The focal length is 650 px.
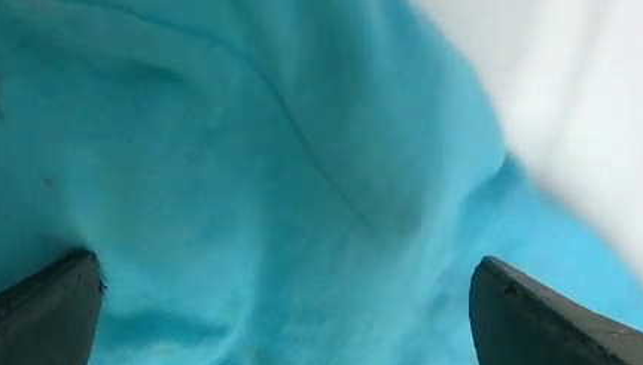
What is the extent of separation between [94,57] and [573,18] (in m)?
0.15

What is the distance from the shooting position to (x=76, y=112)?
12.7cm

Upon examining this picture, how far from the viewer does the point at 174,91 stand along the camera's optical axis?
0.14 meters

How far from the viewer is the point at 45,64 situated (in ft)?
0.40

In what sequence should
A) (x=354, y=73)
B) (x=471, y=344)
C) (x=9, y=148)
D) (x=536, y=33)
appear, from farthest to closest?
(x=471, y=344) > (x=536, y=33) > (x=354, y=73) > (x=9, y=148)

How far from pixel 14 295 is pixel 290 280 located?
7.4cm

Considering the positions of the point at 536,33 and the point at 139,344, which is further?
the point at 536,33

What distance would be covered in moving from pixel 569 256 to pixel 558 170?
4.1 cm

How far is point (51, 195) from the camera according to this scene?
129 millimetres

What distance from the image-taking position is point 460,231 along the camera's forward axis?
0.20 m

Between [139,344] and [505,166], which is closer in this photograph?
[139,344]

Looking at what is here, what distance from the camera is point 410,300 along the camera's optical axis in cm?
19.3

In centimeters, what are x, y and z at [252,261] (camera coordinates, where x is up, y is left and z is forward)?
(-2.0, 1.8, 16.1)

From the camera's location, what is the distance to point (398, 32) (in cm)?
15.5

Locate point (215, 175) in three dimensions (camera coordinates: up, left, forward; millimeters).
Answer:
(2, 25, 147)

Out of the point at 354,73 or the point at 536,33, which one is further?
the point at 536,33

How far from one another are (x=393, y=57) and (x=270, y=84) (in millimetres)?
31

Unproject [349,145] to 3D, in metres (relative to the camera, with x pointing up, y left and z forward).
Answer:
(0.009, -0.006, 0.158)

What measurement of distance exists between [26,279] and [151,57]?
0.05 meters

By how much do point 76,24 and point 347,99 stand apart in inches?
2.46

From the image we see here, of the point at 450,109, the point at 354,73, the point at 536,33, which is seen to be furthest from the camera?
the point at 536,33

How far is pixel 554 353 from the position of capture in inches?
4.09

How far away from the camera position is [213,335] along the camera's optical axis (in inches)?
6.44
